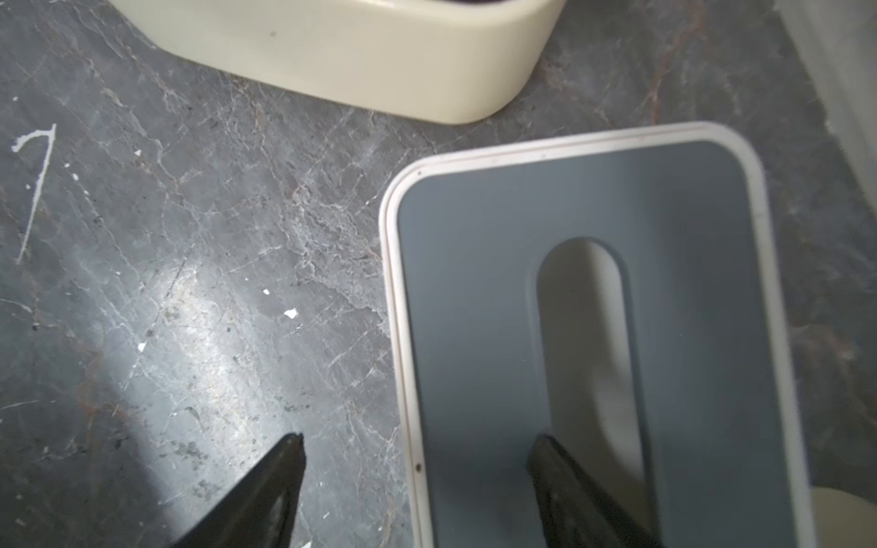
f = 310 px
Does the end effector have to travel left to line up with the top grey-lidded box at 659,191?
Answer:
no
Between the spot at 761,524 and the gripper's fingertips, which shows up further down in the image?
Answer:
the spot at 761,524
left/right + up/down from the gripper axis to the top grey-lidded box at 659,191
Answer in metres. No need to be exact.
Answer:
0.07 m right, 0.07 m up
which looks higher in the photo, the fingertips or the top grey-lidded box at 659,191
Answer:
the top grey-lidded box at 659,191
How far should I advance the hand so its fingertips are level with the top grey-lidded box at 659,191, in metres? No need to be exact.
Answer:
0.03 m
